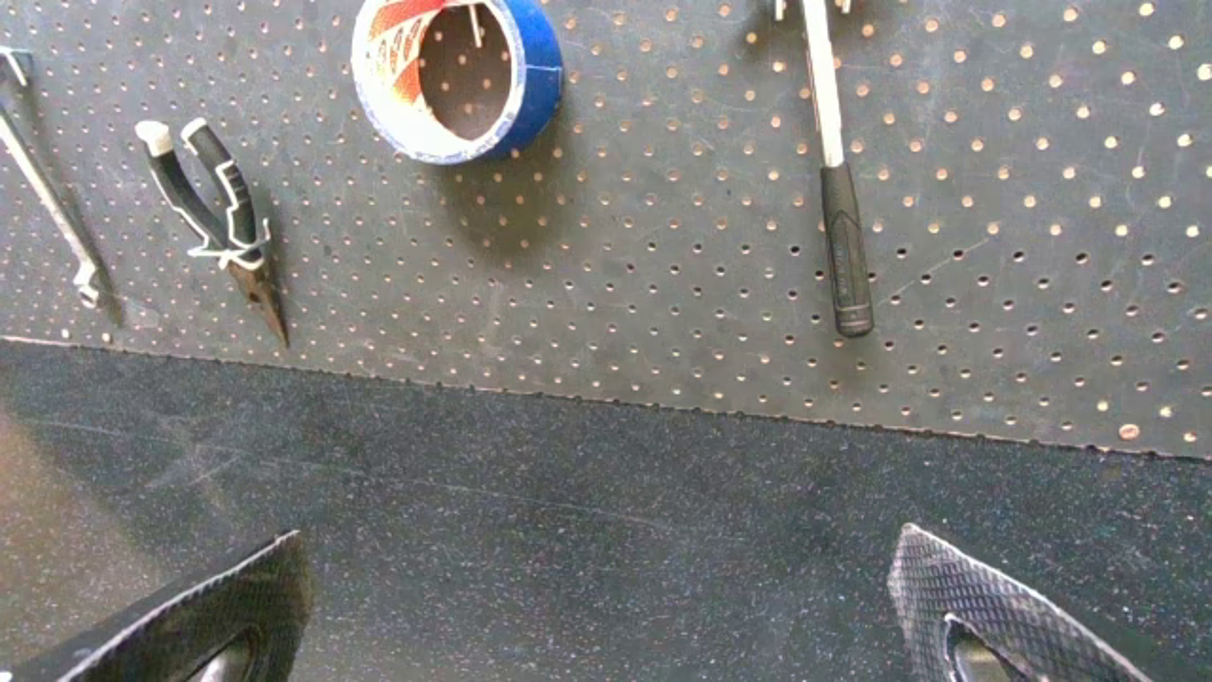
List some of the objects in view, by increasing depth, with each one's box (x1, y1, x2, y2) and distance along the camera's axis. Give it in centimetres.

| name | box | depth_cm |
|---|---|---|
| black pegboard | [0, 0, 1212, 457] | 28.2 |
| blue tape roll | [352, 0, 562, 165] | 31.0 |
| black pliers | [136, 117, 288, 345] | 41.1 |

